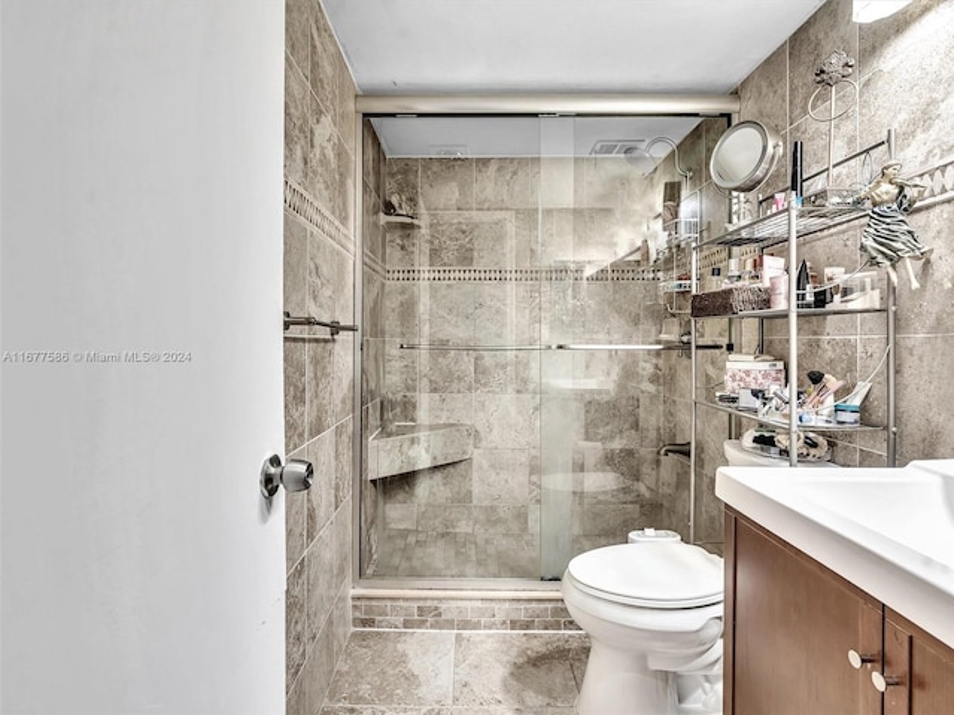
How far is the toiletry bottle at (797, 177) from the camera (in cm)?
156.2
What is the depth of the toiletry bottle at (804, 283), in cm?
157.2
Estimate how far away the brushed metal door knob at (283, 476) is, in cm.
71.4
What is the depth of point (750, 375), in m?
1.81
